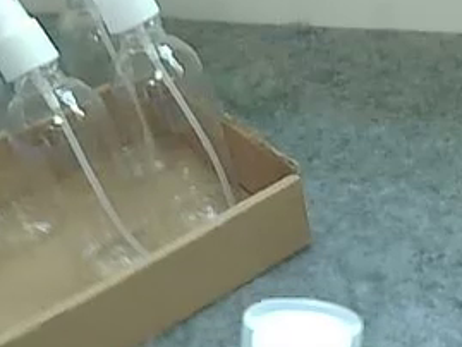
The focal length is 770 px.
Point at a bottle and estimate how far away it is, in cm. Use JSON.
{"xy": [62, 129], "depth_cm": 31.2}
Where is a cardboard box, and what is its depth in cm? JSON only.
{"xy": [9, 340], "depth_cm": 28.3}
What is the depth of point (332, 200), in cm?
38.3
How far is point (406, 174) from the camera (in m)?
0.39
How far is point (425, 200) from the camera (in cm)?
37.2
